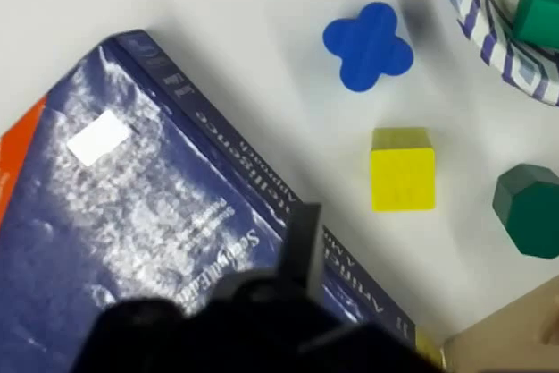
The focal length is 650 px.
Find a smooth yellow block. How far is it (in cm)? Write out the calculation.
Location: (400, 144)
Endpoints: (370, 169), (434, 169)
Size in the image = 434 - 370 = 64 px
Real size: about 3.1 cm
Depth = focal length * real size / size in the image = 650 * 3.1 / 64 = 31.5 cm
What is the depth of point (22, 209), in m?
0.314
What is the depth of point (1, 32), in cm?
34.8
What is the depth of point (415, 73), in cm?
35.3
